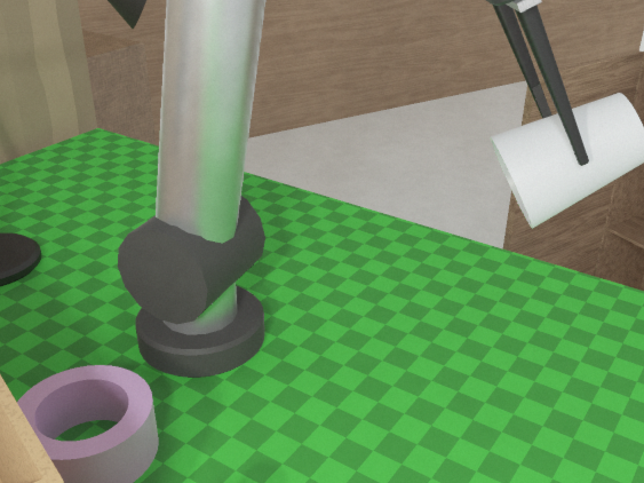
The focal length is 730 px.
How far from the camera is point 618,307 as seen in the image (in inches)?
32.91

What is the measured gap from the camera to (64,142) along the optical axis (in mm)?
1265

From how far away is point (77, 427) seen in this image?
26.14 inches

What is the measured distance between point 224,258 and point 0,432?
25.7 centimetres

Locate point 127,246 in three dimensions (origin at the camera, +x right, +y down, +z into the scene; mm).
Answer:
(-181, 5, 684)

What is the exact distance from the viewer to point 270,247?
37.48 inches

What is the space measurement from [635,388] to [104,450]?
1.637 feet

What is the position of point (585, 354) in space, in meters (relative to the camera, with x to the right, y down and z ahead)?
(0.276, 0.118, 0.760)

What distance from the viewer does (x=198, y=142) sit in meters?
0.618

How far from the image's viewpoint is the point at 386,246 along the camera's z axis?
0.956 m

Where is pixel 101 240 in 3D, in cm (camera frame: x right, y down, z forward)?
(-28.9, -0.1, 96.6)

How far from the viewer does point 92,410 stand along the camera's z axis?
0.666 meters

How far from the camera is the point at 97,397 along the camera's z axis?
2.163 feet

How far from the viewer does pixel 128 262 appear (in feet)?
2.273
